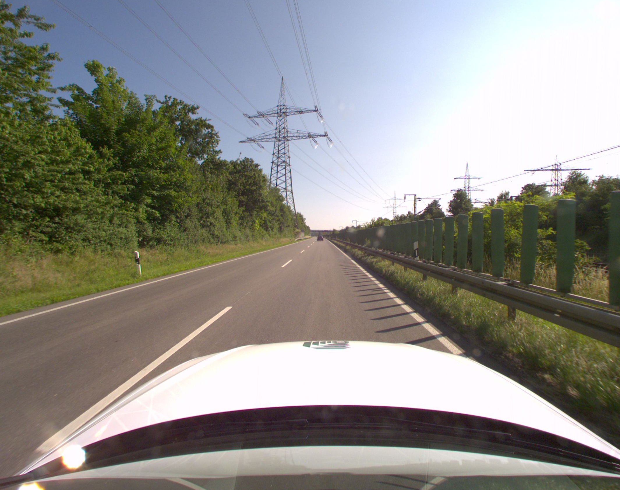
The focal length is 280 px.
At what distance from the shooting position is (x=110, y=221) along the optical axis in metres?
14.0

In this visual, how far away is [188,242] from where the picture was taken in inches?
806

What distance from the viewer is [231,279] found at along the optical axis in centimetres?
1035

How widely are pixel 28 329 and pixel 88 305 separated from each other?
6.01ft

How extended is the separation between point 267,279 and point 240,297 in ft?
9.46

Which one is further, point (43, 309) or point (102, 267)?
point (102, 267)

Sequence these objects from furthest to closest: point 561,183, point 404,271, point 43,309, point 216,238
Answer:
point 561,183 → point 216,238 → point 404,271 → point 43,309

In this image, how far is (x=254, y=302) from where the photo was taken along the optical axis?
6.72m

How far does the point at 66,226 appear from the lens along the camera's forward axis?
12661mm

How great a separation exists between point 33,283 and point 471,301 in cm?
1185

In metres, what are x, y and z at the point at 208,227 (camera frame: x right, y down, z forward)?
(-9.33, -1.68, 26.47)

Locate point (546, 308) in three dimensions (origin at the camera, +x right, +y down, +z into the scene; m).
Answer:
(2.95, 0.78, 3.43)

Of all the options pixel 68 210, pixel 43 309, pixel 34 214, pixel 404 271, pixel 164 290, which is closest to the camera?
pixel 43 309

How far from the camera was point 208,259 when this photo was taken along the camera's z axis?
18948 mm

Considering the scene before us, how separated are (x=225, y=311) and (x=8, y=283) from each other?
6867 millimetres

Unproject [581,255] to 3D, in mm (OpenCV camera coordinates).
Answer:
(7030, 257, 7023)

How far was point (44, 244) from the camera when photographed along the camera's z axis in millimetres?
11502

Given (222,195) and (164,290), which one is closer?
(164,290)

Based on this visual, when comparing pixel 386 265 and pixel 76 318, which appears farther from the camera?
pixel 386 265

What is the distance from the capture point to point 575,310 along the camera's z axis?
2.95m

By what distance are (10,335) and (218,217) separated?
23.1 m

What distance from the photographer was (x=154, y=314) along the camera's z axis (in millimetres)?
5771

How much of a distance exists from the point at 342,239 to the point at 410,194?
12.2 meters
